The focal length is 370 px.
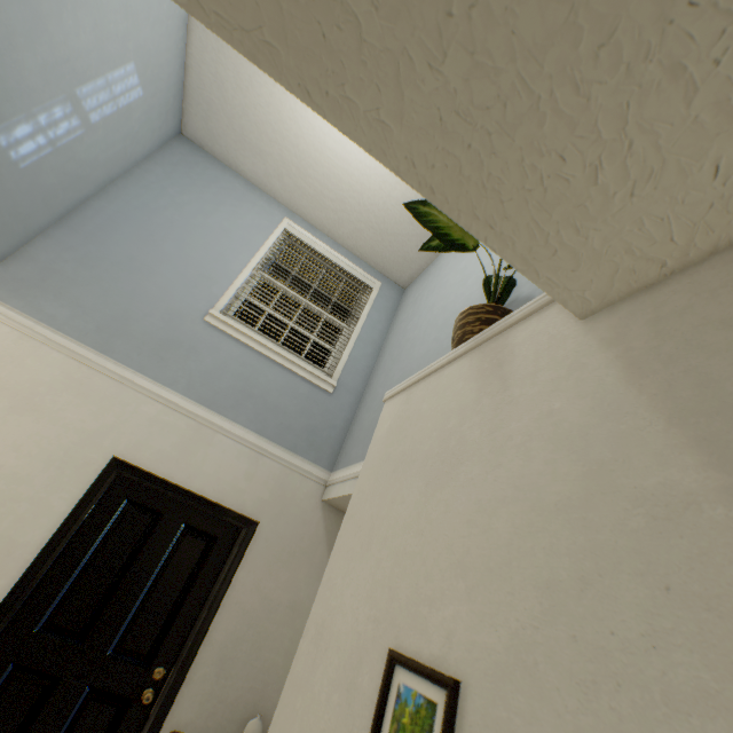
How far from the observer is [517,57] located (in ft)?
1.69

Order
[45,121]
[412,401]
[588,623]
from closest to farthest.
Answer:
1. [588,623]
2. [412,401]
3. [45,121]

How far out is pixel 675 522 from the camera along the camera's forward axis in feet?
1.55

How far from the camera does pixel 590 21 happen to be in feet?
1.52

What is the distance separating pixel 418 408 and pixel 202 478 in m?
2.12

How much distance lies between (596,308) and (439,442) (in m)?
0.53

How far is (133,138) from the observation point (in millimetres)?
3203

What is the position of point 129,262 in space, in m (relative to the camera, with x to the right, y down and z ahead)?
(-1.99, -0.87, 3.09)

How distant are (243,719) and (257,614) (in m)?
0.56

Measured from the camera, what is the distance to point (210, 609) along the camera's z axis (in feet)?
8.02

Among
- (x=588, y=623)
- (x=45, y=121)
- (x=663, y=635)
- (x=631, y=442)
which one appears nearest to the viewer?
(x=663, y=635)

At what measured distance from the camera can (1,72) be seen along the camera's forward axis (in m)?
1.95

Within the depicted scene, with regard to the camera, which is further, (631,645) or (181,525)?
(181,525)

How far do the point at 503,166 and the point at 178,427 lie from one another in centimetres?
284

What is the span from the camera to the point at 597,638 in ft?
1.57

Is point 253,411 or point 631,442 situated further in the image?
point 253,411

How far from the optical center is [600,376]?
70 cm

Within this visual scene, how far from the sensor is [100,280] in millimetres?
2928

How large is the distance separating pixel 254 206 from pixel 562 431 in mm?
4037

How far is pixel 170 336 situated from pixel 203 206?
1.47m

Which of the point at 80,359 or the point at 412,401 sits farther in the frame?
the point at 80,359

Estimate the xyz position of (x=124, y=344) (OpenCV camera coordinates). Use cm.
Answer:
(-187, -17, 283)

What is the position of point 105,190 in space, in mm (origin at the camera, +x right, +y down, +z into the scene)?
(-2295, -1549, 3229)
